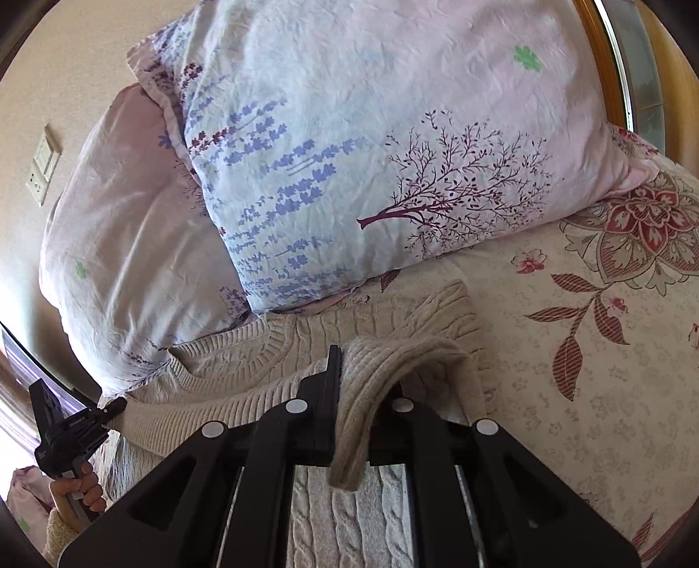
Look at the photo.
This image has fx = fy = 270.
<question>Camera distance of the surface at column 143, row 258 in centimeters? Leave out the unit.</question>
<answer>23.5</answer>
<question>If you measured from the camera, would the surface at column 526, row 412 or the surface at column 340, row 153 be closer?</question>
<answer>surface at column 526, row 412</answer>
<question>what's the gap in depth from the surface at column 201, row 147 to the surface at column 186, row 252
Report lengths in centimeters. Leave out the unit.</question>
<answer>5.6</answer>
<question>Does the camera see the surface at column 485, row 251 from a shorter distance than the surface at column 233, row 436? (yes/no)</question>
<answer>No.</answer>
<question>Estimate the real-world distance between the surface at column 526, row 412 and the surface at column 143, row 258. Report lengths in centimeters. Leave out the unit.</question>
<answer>35.6</answer>
